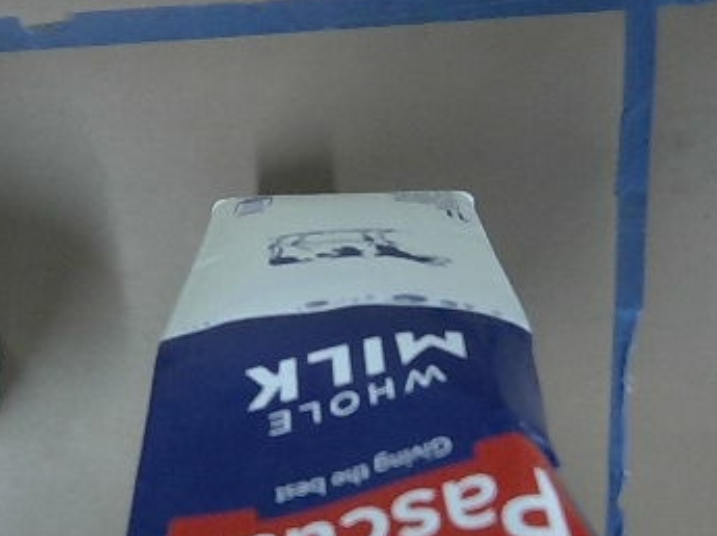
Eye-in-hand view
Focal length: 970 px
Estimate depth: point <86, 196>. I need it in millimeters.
306 mm

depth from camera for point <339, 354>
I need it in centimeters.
16.9 cm

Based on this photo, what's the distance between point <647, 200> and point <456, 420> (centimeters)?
20.1 cm

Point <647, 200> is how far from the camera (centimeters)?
32.8 cm

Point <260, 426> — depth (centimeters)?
15.2 cm

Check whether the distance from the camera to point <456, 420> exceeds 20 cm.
No

